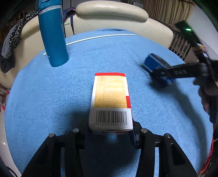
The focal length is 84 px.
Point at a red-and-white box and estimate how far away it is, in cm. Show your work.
Location: (111, 100)
Edges: (90, 103), (130, 103)
Apparent size = 130 - 90 = 40 px
Real size ≈ 4.5 cm
Depth = focal length * real size / apparent size = 84 * 4.5 / 40 = 9.4 cm
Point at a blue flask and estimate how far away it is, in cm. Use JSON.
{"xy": [53, 34], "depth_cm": 12.8}
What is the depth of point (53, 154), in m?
0.041
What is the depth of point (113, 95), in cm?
9.8
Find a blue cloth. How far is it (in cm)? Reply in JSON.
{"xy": [54, 95], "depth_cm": 14.6}
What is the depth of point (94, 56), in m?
0.235
